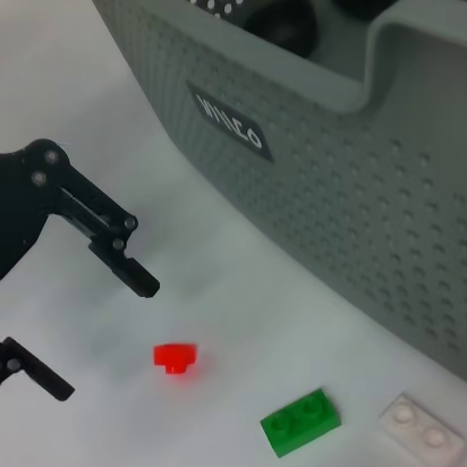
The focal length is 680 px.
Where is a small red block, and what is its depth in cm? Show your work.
Position in the image: (173, 358)
Opposite edges: (152, 359), (196, 359)
Span in pixels = 196 - 152 = 44 px
Physical span ≈ 2.2 cm
Distance = focal length × physical span / span in pixels = 680 × 2.2 / 44 = 34.0 cm
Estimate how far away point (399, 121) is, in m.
0.178
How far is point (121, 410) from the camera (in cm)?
34.0
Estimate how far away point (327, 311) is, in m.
0.331
